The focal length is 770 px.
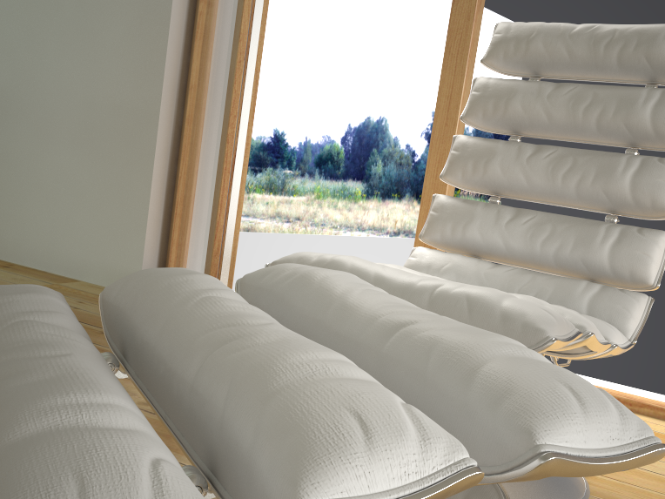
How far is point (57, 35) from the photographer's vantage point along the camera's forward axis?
2846mm

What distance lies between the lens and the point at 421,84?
2426cm

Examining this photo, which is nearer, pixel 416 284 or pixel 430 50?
pixel 416 284

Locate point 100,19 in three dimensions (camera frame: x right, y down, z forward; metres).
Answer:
(-0.81, -0.81, 2.75)

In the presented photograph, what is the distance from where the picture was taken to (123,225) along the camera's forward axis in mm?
2736

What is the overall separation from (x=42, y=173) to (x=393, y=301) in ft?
8.03

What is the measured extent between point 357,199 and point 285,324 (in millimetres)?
22227

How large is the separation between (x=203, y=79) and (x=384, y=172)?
2141cm

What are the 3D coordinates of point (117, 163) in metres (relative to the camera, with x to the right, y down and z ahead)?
(-0.75, -0.30, 2.74)

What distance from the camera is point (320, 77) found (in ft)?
68.7

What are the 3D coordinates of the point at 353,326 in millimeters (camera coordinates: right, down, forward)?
(20, 72, 724)

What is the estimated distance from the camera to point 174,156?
2751 millimetres

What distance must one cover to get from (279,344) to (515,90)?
1.39 meters

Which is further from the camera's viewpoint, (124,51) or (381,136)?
(381,136)

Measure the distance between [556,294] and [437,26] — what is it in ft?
78.8

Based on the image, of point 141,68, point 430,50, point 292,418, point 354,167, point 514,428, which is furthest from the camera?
point 430,50

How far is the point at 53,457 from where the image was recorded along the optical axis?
1.35 ft

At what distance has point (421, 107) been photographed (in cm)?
2449

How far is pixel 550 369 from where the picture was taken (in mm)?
566

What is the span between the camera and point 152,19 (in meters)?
2.64

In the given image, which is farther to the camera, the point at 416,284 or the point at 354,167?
the point at 354,167

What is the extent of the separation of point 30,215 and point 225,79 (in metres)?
1.28

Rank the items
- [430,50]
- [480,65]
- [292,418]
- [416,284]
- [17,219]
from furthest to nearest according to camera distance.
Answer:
[430,50] > [17,219] > [480,65] > [416,284] > [292,418]
